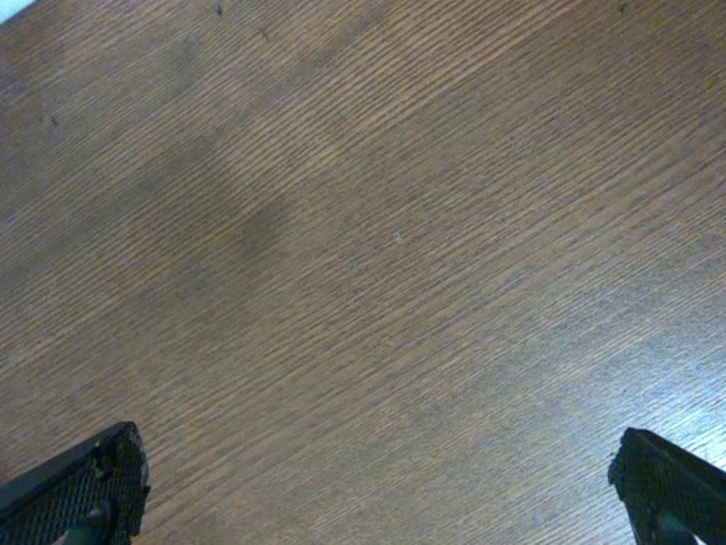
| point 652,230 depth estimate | 8.3 inches |
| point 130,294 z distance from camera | 9.3 inches |
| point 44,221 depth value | 9.5 inches |
